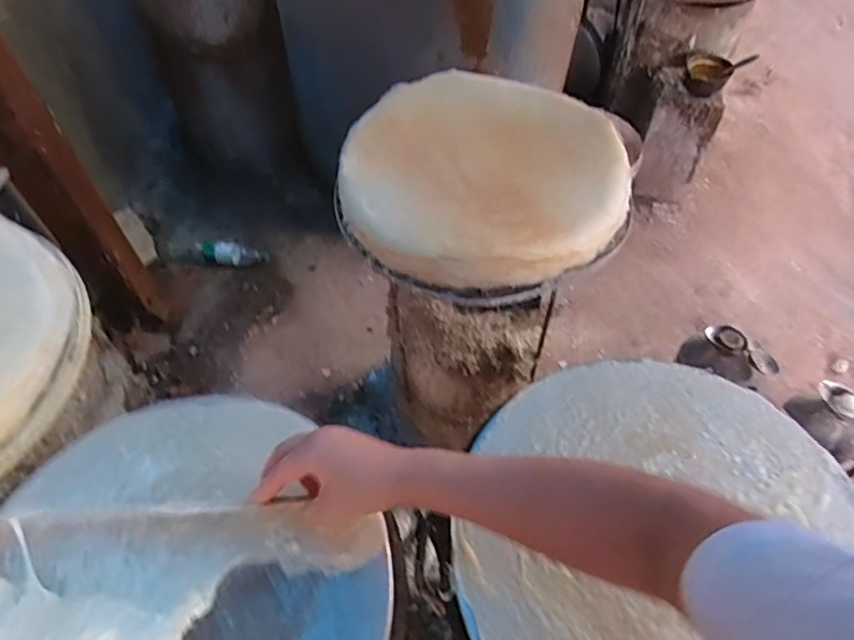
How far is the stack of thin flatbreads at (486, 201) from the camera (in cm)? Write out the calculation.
Edge pixels: (336, 188), (632, 188)
Real size ≈ 39.0 cm
Size in the image = 632 − 336 = 296 px
Focal length ≈ 580 px
Depth = focal length × real size / size in the image = 580 × 39.0 / 296 = 76.4 cm
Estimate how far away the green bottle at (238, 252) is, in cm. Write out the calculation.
Edge pixels: (199, 251), (268, 257)
Real size ≈ 21.4 cm
Size in the image = √((268 − 199)² + (257 − 251)²) = 69 px
Depth = focal length × real size / size in the image = 580 × 21.4 / 69 = 179.9 cm
